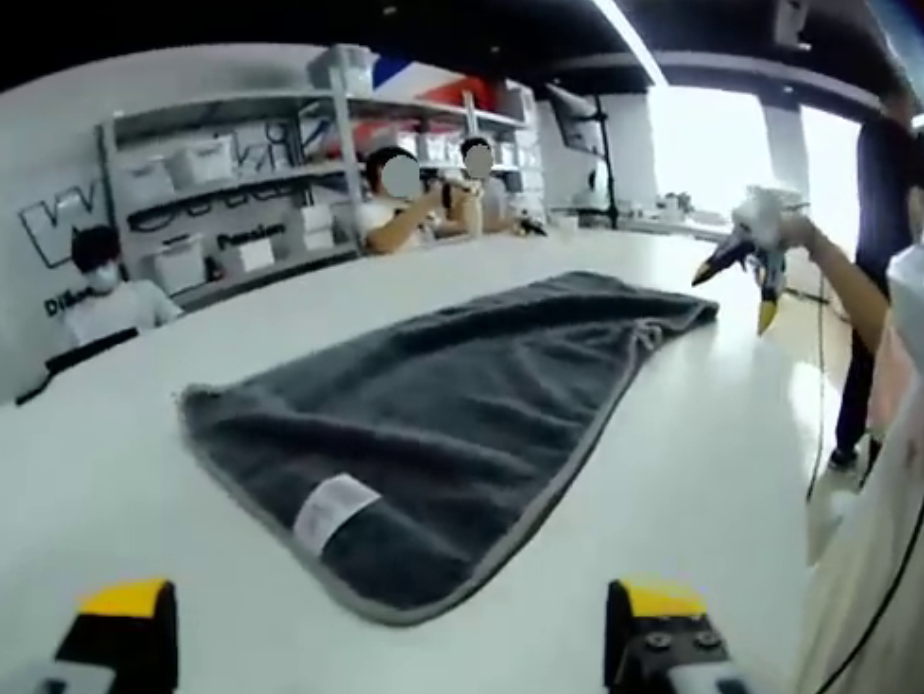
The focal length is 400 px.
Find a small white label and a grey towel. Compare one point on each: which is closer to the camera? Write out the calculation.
Small white label: pixel (333, 513), depth ≈ 21.2 cm
Grey towel: pixel (448, 424), depth ≈ 28.3 cm
Comparison: 21.2 < 28.3
Answer: small white label
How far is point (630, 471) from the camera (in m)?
0.226
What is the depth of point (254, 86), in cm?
236.5
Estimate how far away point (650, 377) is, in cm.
32.7
